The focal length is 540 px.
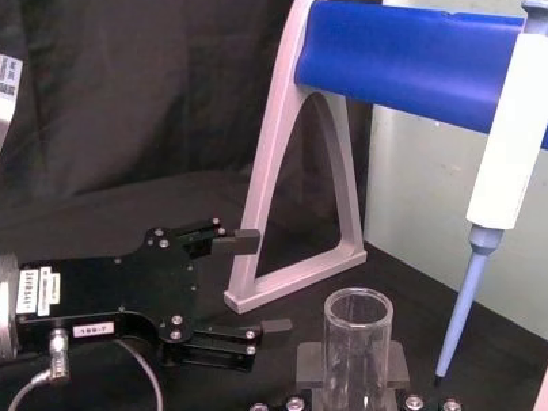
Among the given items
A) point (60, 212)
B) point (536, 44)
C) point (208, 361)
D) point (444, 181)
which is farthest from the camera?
point (444, 181)

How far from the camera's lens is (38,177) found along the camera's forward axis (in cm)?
71.3

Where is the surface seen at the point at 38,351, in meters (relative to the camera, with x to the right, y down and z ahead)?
(-0.130, 0.081, 0.306)

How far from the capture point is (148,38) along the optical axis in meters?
0.709

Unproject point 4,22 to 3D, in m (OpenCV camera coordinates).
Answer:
(-0.308, -0.210, 0.622)

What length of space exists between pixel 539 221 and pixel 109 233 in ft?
1.955

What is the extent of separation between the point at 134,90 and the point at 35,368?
412 millimetres

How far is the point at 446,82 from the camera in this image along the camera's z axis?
334 mm

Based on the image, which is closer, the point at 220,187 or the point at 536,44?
the point at 536,44

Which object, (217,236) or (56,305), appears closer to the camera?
(56,305)

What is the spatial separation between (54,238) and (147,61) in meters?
0.259

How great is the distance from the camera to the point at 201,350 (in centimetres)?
30.8

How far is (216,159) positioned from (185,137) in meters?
0.064

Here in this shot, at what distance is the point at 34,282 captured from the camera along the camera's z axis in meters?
0.306

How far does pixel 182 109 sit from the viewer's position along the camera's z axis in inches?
30.42

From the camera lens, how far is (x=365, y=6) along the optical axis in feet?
1.273

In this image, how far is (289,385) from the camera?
0.416 m

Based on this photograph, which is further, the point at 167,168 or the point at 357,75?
the point at 167,168

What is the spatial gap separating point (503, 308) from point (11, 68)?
831mm

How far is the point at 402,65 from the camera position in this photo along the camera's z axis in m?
0.361

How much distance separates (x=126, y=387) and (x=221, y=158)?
47.6 cm

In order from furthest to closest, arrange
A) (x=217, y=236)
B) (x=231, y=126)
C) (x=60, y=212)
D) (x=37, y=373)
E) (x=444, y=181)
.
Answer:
(x=444, y=181) → (x=231, y=126) → (x=60, y=212) → (x=37, y=373) → (x=217, y=236)

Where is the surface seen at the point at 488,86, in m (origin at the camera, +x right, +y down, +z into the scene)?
(0.129, -0.072, 0.310)
